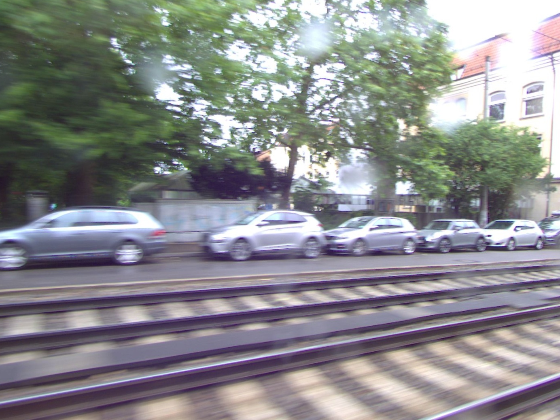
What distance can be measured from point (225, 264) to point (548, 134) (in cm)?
3098

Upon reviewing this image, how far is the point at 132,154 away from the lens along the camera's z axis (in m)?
12.0

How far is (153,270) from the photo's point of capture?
29.0 feet

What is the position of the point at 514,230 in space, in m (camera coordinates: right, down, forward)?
(11.62, 1.01, 19.81)

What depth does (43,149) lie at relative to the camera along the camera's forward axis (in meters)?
10.8

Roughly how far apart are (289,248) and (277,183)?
28.8ft

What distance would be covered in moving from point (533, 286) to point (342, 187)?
20795 millimetres

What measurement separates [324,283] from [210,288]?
2.39 m

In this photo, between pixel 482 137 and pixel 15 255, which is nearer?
pixel 15 255

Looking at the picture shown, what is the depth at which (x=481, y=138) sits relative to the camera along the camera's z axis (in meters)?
22.6

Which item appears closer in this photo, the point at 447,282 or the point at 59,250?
the point at 447,282

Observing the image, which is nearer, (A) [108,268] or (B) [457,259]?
(A) [108,268]

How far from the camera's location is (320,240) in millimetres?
13513

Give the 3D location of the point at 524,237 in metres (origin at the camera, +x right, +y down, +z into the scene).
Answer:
(12.34, 1.34, 20.18)

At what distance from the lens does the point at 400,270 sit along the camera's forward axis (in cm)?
979

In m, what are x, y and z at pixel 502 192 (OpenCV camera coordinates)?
(14.87, -1.13, 26.83)

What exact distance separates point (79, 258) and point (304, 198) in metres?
15.1

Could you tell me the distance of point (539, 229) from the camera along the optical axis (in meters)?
20.9

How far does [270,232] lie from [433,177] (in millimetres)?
11217

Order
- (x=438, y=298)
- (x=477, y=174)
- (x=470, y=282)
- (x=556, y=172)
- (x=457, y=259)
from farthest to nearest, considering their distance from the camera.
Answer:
1. (x=556, y=172)
2. (x=477, y=174)
3. (x=457, y=259)
4. (x=470, y=282)
5. (x=438, y=298)

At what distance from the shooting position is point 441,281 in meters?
8.74

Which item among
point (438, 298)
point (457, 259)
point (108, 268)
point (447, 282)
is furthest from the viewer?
point (457, 259)

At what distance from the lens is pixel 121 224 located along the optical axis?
10316mm
